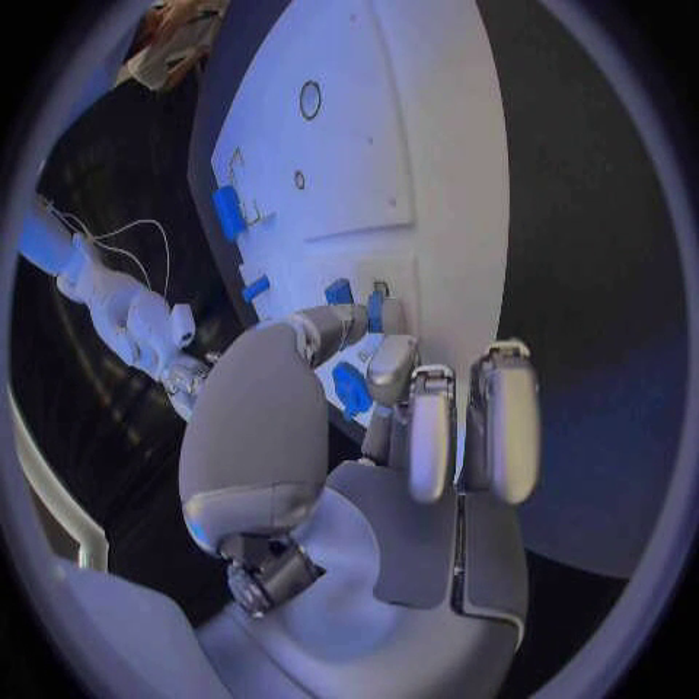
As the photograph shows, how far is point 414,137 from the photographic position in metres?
0.076

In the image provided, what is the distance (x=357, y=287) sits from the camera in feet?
0.507

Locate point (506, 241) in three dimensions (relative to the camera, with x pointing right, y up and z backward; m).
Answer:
(0.078, 0.044, -0.075)

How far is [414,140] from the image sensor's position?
0.251 ft

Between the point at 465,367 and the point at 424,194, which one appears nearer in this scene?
the point at 424,194

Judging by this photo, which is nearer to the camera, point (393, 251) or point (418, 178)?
point (418, 178)

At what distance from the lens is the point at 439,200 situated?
3.42 inches

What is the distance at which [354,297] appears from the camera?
0.528 feet

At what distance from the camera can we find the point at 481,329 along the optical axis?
0.106 meters

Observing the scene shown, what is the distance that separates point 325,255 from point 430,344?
4.18 inches

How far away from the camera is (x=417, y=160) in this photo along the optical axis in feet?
0.269

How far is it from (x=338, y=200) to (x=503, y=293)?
115mm

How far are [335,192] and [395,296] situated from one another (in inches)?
2.82

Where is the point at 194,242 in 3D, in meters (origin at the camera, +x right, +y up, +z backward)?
(-0.491, 0.271, -0.467)

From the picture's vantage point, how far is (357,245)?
0.451ft

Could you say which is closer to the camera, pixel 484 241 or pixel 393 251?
pixel 484 241

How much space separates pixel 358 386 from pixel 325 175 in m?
0.170

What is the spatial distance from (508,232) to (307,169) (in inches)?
5.36

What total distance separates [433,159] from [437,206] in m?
0.020

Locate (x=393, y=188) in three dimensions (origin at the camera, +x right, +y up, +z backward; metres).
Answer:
(0.024, 0.072, -0.095)

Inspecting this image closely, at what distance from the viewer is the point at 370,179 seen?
100 mm
